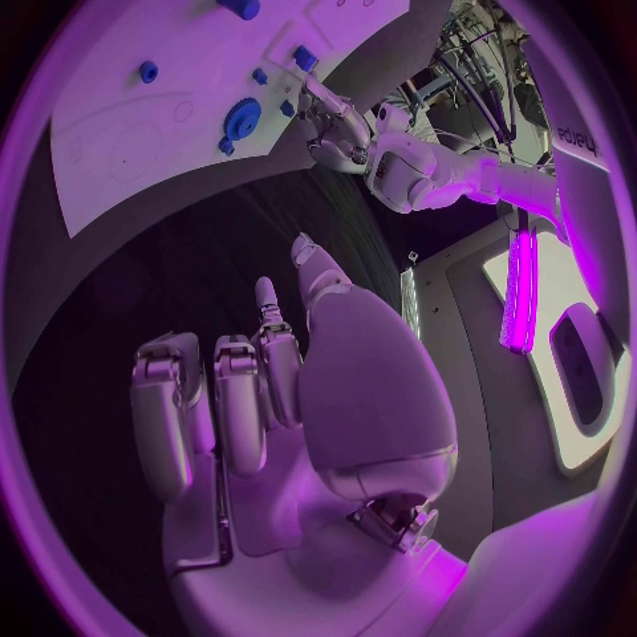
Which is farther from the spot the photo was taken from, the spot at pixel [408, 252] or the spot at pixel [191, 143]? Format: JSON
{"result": "spot at pixel [408, 252]"}
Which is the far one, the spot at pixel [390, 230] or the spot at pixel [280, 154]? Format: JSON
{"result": "spot at pixel [390, 230]"}
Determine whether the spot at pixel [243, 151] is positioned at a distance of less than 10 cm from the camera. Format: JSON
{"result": false}
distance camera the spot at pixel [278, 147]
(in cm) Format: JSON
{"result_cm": 37.5}
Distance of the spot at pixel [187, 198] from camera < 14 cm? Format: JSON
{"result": false}
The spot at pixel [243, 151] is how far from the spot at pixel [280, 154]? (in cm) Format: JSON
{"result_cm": 18.1}
